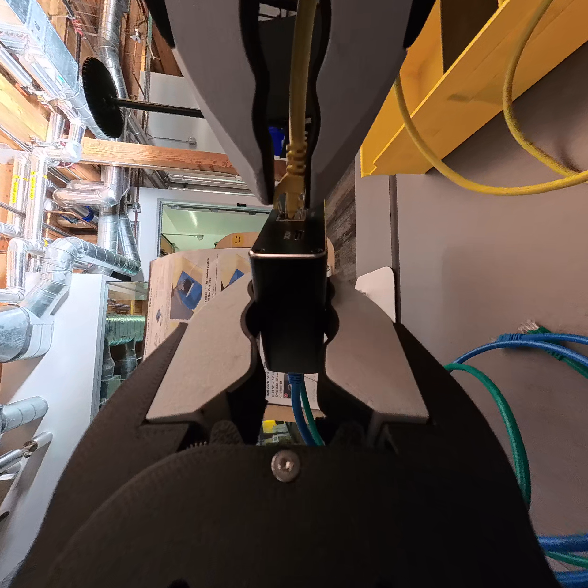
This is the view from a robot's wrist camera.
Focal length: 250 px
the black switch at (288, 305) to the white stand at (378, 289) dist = 455 millimetres
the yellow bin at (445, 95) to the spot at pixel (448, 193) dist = 132 millimetres
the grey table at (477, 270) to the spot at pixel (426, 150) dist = 155 millimetres
